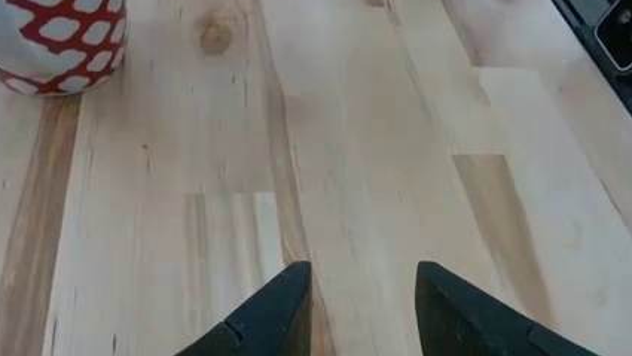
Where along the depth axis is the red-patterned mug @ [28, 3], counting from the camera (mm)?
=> About 183 mm.
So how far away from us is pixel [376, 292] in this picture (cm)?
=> About 19.6 cm.
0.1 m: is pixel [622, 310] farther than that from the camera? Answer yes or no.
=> Yes.
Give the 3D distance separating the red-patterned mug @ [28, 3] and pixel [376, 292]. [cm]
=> About 17.3 cm.
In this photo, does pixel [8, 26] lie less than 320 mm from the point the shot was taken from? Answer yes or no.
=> Yes.
